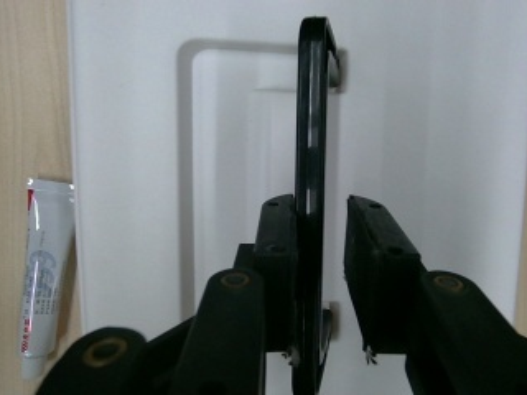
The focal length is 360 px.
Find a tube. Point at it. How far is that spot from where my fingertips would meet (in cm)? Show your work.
Where the fingertips would meet: pixel (312, 225), depth ≈ 11.2 cm
Tube: pixel (41, 264), depth ≈ 23.8 cm
Forward = object depth - fingertip depth = 23.8 - 11.2 = 12.6 cm
Right of the fingertips ≈ -17.1 cm
Down from the fingertips ≈ 3.6 cm
Distance = sqrt(forward^2 + right^2 + down^2) = sqrt(12.6^2 + (-17.1)^2 + 3.6^2) = 21.5 cm
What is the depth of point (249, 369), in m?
0.050
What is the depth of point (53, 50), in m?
0.237
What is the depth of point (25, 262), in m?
0.238
